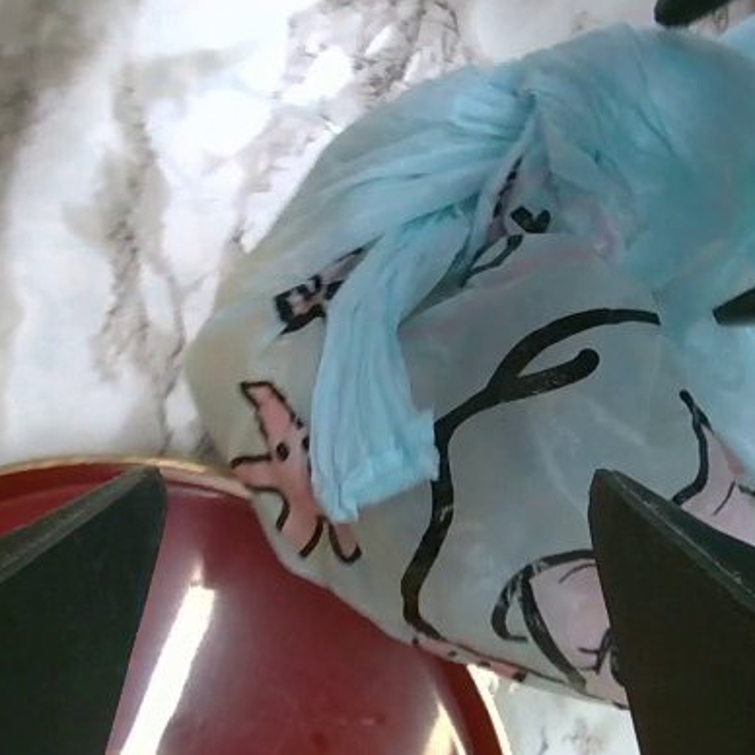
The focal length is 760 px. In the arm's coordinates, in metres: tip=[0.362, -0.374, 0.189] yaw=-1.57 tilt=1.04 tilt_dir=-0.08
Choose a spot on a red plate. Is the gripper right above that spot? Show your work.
Red plate: at (316, 734)
Spot straight below the gripper: (359, 493)
Gap right in the picture ≈ -0.009 m
Gap up in the picture ≈ -0.090 m
Picture right, in the arm's axes = (cos(yaw), sin(yaw)) = (cos(-1.57), sin(-1.57)) = (0.001, -1.000)
Picture up, in the arm's axes = (-sin(yaw), cos(yaw)) = (1.000, 0.001)
Move = gap right * picture right + gap up * picture up = -0.009 * (0.001, -1.000) + (-0.090) * (1.000, 0.001) = (-0.090, 0.009) m
Target = tip + move = (0.362, -0.374) + (-0.090, 0.009) = (0.272, -0.365) m
Distance to move = sqrt((-0.090)^2 + 0.009^2) = 0.090 m
Lined up (within 0.02 m)? 0.090 >= 0.02, so no
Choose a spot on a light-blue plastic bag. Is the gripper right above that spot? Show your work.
Light-blue plastic bag: at (506, 207)
Spot straight below the gripper: (359, 493)
Gap right in the picture ≈ 0.041 m
Gap up in the picture ≈ 0.081 m
Picture right, in the arm's axes = (cos(yaw), sin(yaw)) = (cos(-1.57), sin(-1.57)) = (0.001, -1.000)
Picture up, in the arm's axes = (-sin(yaw), cos(yaw)) = (1.000, 0.001)
Move = gap right * picture right + gap up * picture up = 0.041 * (0.001, -1.000) + 0.081 * (1.000, 0.001) = (0.081, -0.041) m
Target = tip + move = (0.362, -0.374) + (0.081, -0.041) = (0.443, -0.415) m
Distance to move = sqrt(0.081^2 + (-0.041)^2) = 0.091 m
Lined up (within 0.02 m)? 0.091 >= 0.02, so no
